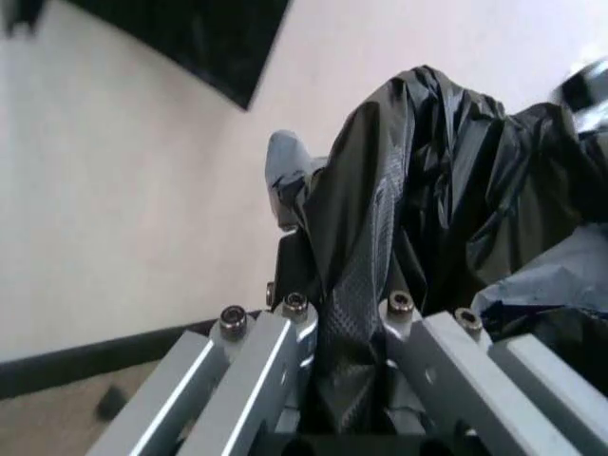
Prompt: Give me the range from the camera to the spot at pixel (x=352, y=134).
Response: 120 millimetres

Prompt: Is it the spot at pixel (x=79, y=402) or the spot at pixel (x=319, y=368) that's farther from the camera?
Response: The spot at pixel (x=79, y=402)

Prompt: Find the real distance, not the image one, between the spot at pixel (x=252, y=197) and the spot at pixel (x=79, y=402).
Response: 343 millimetres

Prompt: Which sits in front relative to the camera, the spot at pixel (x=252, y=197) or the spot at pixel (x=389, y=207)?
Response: The spot at pixel (x=389, y=207)

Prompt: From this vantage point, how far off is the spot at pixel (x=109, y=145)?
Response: 344 millimetres

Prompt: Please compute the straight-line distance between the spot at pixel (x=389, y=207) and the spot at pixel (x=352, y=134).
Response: 28 millimetres

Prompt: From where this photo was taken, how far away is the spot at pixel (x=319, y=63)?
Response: 447 millimetres

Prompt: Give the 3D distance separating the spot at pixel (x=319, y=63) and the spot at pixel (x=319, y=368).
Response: 411 millimetres

